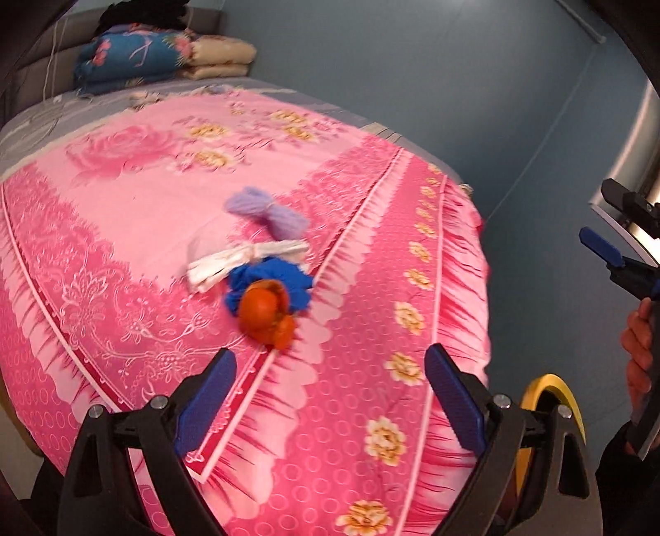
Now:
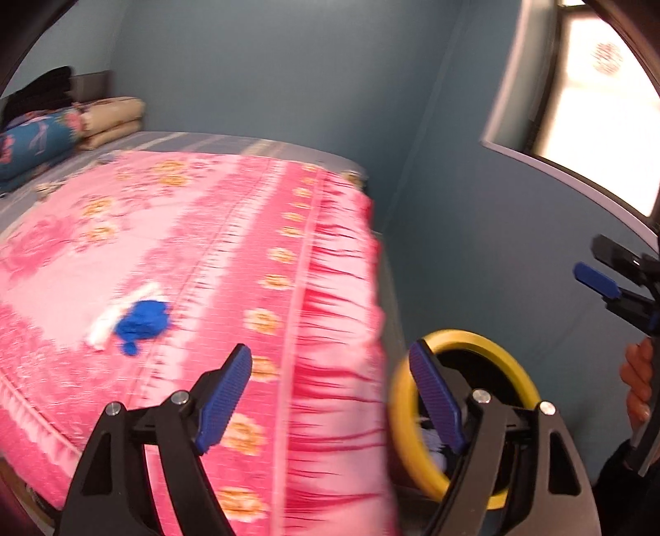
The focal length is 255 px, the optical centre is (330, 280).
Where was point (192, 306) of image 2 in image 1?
[335, 278]
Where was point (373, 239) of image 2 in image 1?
[486, 262]
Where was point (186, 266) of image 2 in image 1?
[325, 228]
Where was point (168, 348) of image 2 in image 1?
[308, 322]
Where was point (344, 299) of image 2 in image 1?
[472, 317]
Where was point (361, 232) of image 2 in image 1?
[480, 252]
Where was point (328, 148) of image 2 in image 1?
[437, 153]
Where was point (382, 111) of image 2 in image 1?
[496, 135]
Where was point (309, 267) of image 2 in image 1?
[444, 273]
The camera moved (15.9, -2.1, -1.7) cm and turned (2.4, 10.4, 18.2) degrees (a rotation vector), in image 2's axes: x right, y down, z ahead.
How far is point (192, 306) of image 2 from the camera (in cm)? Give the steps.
Same point in image 1: (335, 278)
Lens distortion: too large to triangulate
Estimated depth ≈ 34.7 cm
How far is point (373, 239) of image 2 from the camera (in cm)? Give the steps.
Same point in image 1: (486, 262)
Lens distortion: too large to triangulate
Estimated depth ≈ 67.4 cm
